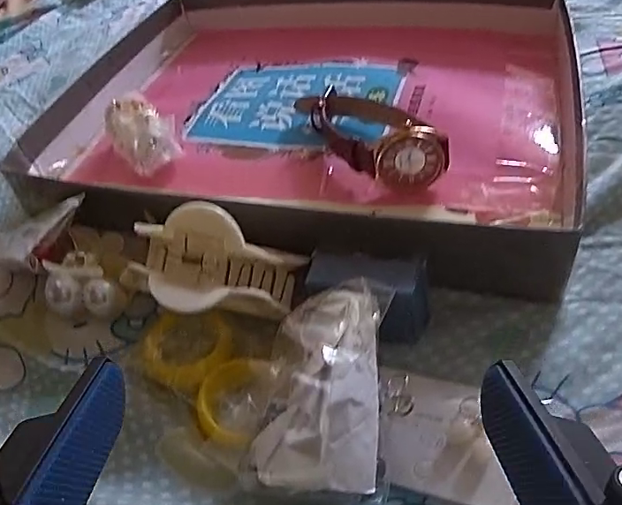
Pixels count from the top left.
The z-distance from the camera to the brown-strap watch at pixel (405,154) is 0.240 m.
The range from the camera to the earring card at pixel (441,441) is 0.166 m.
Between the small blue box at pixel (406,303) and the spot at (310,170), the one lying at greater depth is the spot at (310,170).
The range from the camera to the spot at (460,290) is 0.217 m.
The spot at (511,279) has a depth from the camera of 0.201 m.
